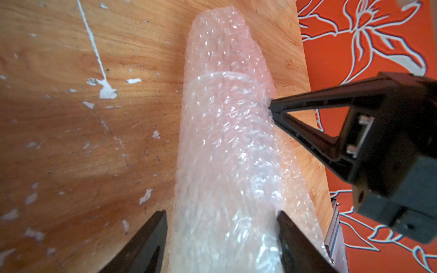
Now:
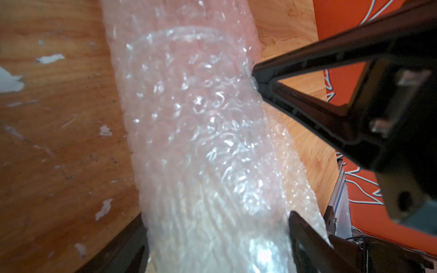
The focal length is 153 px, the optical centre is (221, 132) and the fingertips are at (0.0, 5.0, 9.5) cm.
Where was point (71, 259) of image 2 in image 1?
[118, 233]
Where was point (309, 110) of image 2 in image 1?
[308, 135]
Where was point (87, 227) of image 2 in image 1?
[133, 208]
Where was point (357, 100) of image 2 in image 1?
[341, 133]
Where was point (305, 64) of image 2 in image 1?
[305, 104]
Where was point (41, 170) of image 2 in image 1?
[114, 155]
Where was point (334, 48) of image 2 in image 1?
[322, 97]
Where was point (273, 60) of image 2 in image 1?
[284, 98]
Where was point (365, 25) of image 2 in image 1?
[341, 86]
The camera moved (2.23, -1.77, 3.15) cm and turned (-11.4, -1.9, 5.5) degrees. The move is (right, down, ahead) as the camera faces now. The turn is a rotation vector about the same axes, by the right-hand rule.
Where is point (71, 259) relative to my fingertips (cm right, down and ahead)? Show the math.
Match in image 1: (118, 233)
Lens distortion: small
Without the rotation = (118, 233) rotated by (11.4, 1.9, -5.5) degrees = (143, 200)
Parallax in x = 143 - 71 = 72 px
Pixels from centre = 143 - 221 = -78 px
Depth = (focal length · move right - pixels from centre · move ahead) / parallax = (153 · 2.23 - (-78) · 3.15) / 72 = (341.19 - (-245.7)) / 72 = 586.89 / 72 = 8.2 cm
Right of the camera ≈ -8.0 cm
Down from the camera ≈ 6.4 cm
Offset = (right, down, depth) - fingertips = (-8.0, 6.4, 8.2) - (0.0, 5.0, 9.5) = (-8.0, 1.4, -1.3) cm
Would the fingertips close on that exact spot? no
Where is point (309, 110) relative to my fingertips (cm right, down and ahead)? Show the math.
Match in image 1: (308, 135)
Lens distortion: small, but non-square pixels can throw off triangulation
Depth ≈ 10.3 cm
Right of the camera = (x - centre x) · depth / focal length = (309 - 221) · 10.3 / 153 = 5.9 cm
Down from the camera = (y - centre y) · depth / focal length = (110 - 132) · 10.3 / 153 = -1.5 cm
Offset = (right, down, depth) - fingertips = (5.9, -1.5, 10.3) - (0.0, 5.0, 9.5) = (5.9, -6.5, 0.8) cm
Would the fingertips close on that exact spot? no
